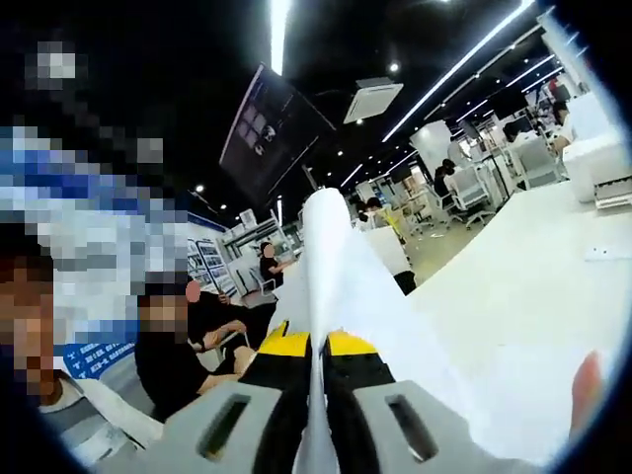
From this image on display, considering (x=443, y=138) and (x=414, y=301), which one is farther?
(x=443, y=138)

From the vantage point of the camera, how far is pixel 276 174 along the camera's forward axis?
0.772m

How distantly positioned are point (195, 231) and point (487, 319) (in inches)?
154.61

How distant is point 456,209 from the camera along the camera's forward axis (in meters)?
3.005

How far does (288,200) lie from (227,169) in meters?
4.251

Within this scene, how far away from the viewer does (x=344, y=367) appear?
0.245ft

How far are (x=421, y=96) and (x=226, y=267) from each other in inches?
221.53

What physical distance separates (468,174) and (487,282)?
2.876 meters

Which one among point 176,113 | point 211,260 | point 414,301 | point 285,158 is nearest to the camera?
point 414,301

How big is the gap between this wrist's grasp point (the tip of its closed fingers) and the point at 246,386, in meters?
0.078

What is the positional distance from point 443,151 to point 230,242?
21.672 ft

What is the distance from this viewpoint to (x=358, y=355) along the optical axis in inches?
3.27

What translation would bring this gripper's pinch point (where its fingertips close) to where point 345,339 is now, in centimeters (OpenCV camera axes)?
(0.4, -0.4, -2.9)

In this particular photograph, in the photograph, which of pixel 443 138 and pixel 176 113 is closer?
pixel 176 113

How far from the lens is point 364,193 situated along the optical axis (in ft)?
17.468

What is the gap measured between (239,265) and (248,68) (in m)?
3.620

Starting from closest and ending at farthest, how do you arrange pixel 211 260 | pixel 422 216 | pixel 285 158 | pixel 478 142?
pixel 285 158
pixel 478 142
pixel 211 260
pixel 422 216

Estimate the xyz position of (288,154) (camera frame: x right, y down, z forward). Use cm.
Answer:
(-9.6, -29.7, 68.0)

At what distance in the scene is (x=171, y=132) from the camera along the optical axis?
183.2cm

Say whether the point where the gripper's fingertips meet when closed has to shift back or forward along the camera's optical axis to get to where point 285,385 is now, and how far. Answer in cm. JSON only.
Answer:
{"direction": "back", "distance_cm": 6.4}

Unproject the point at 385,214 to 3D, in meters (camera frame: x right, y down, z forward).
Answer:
(0.885, -0.315, 2.550)

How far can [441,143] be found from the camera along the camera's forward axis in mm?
5150

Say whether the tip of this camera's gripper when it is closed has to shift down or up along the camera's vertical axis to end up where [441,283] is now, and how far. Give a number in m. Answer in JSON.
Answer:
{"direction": "down", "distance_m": 0.062}

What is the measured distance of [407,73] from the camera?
8.091 feet

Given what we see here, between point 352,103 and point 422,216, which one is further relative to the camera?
point 422,216

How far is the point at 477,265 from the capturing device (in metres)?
0.427

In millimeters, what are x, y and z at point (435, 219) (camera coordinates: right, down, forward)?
(2645, -436, 4052)
